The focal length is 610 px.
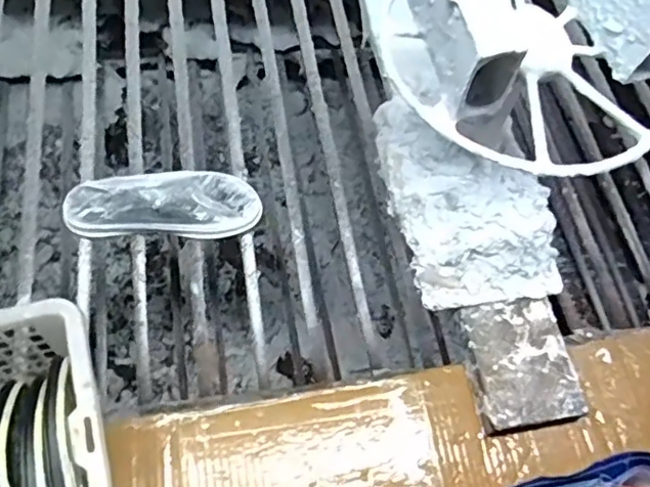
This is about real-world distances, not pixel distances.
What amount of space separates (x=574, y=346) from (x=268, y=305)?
2.608 ft

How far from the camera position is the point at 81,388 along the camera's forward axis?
47.5 centimetres

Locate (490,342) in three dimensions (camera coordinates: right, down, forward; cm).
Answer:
(18.3, 10.9, 66.4)

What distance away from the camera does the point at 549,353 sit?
66.3 cm

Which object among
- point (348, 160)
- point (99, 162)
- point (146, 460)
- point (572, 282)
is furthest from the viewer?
point (348, 160)

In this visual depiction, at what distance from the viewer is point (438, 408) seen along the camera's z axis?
0.65 meters

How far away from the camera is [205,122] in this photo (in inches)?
55.68

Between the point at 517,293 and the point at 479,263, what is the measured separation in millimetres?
55

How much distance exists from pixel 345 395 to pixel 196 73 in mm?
981

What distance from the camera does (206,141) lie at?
141.6cm

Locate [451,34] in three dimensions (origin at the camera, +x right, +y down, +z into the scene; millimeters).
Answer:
(101, -166, 480)

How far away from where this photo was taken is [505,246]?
0.67 metres

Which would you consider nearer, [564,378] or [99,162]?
[564,378]

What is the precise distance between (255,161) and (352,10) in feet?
1.64

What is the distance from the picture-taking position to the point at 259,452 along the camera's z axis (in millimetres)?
621

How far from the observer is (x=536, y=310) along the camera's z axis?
0.68m

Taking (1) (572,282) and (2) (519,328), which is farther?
(1) (572,282)

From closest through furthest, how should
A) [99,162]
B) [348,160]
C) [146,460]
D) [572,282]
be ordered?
[146,460] < [572,282] < [99,162] < [348,160]

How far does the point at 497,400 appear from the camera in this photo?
2.076ft

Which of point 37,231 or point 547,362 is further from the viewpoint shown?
point 37,231

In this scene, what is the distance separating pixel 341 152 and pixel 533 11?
0.99m

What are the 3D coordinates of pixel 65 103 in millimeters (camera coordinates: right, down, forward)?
(-546, -294, 1305)

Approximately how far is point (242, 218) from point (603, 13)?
460mm
